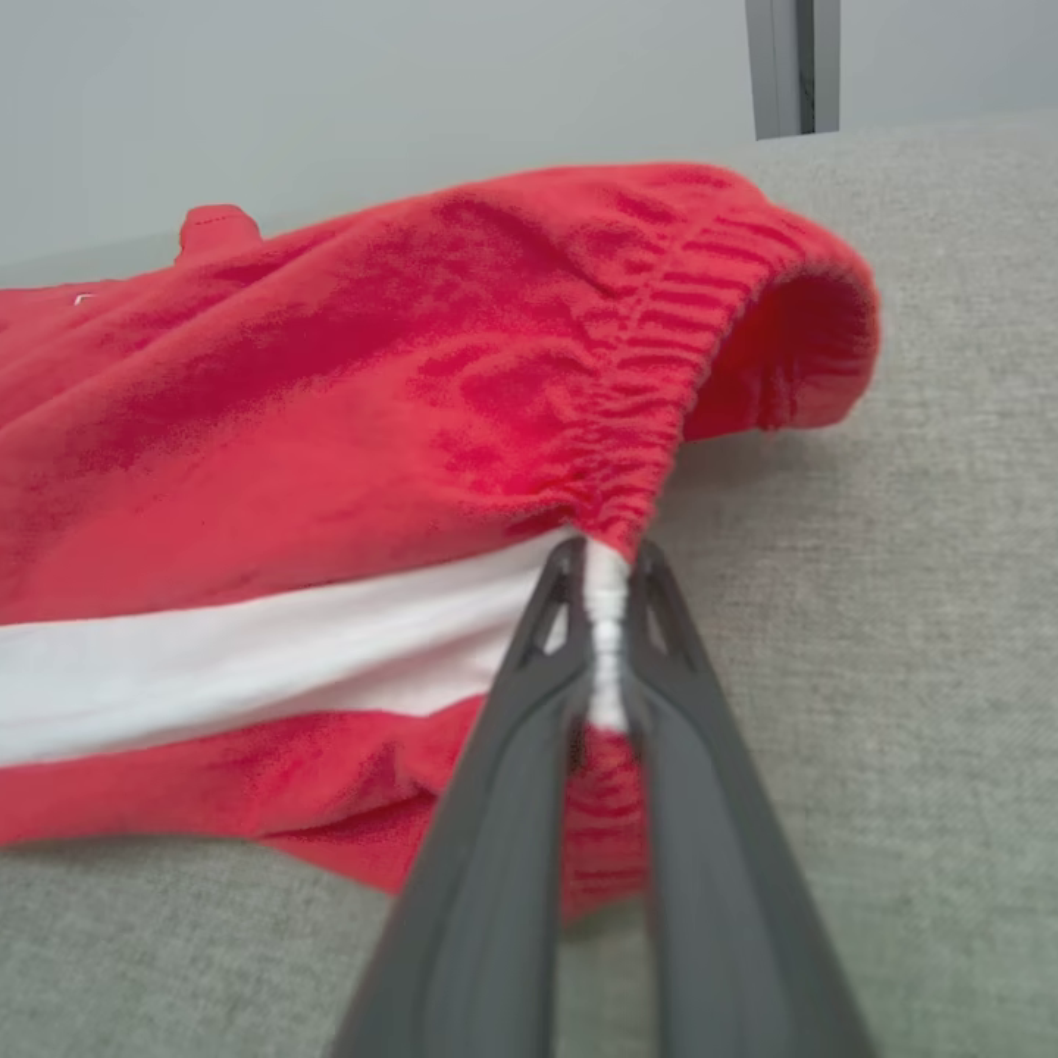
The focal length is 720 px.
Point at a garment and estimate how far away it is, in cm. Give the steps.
Location: (124, 607)
Opposite edges: (277, 237), (277, 847)
Apparent span = 847 - 237 = 610 px
True span ≈ 11.3 cm
Distance from the camera = focal length · true span / apparent span = 720 · 11.3 / 610 = 13.3 cm
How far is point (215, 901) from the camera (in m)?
0.11
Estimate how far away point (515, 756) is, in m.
0.07
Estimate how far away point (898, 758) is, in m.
0.10
